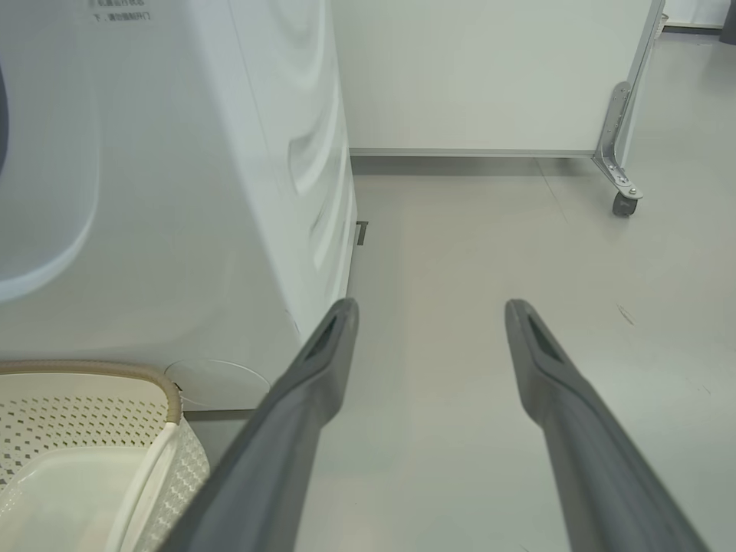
If you measured straight from the washing machine at (194, 192) to the spot at pixel (143, 27) with a ruler, what would you get? (Unit: cm) Just the number.

8.8

i need the depth for the washing machine at (194, 192)
(Unit: cm) Just the number.

25.9

What is the distance between the camera and the spot at pixel (110, 205)? (Unit: cm) Just the number.

26.7

Taking the spot at pixel (143, 27) as the closer one, how much farther is the spot at pixel (511, 159)? (Unit: cm) Just the number.

74.8

What depth would a depth sensor at the camera report for the spot at pixel (67, 435)? (Unit: cm) Just the number.

43.0

Which of these is closer to the viewer: the spot at pixel (540, 486) or the spot at pixel (708, 235)?

spot at pixel (540, 486)

Tell me the distance from the viewpoint to the spot at pixel (404, 231). (Unit: cm) Just the number.

74.7

What's the spatial distance between the spot at pixel (708, 235) and the spot at pixel (540, 486)? (Unit: cm) Just the number.

63.0

